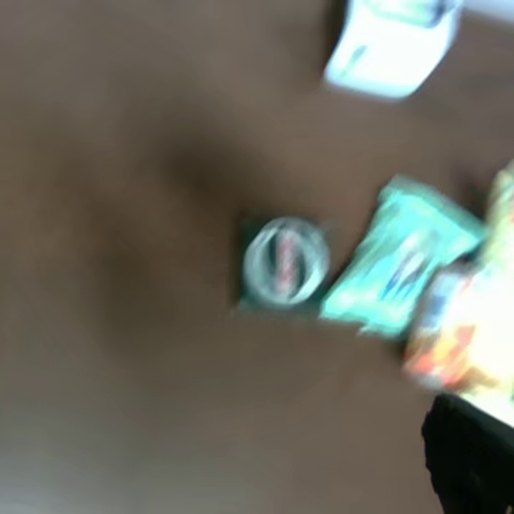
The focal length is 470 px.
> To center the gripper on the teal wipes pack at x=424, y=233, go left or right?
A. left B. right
B
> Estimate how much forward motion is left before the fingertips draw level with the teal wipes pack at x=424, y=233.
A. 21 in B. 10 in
B
